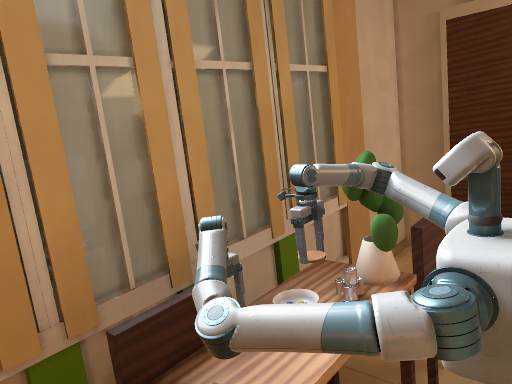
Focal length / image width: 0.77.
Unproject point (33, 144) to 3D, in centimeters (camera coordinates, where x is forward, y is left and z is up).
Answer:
(131.7, 73.7, 15.7)

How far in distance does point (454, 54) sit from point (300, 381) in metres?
3.29

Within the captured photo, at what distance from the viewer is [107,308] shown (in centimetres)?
154.6

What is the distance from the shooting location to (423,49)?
11.955 ft

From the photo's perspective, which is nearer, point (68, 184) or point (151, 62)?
point (68, 184)

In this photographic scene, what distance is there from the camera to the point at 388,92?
370.8 centimetres

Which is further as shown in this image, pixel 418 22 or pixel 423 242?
pixel 418 22

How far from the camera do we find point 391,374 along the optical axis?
2.21 metres

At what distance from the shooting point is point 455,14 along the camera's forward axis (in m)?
3.38

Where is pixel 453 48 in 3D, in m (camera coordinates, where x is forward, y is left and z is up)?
(3.443, -1.710, 1.242)

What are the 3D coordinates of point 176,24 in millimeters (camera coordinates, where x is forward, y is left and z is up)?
(1746, 349, 735)

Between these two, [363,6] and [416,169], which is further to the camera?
[416,169]

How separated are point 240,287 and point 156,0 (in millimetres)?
1256

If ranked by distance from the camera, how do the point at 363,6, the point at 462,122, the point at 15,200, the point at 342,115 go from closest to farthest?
1. the point at 15,200
2. the point at 342,115
3. the point at 363,6
4. the point at 462,122

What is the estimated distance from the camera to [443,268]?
777 millimetres

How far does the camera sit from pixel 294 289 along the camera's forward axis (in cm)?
162.8

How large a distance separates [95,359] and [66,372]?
14.4 centimetres

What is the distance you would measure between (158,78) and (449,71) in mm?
2850

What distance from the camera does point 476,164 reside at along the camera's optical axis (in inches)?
30.74

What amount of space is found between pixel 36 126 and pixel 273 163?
128.3cm

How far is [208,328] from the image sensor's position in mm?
791

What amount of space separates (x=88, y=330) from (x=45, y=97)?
2.804 feet

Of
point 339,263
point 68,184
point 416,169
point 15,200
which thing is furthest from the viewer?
point 416,169
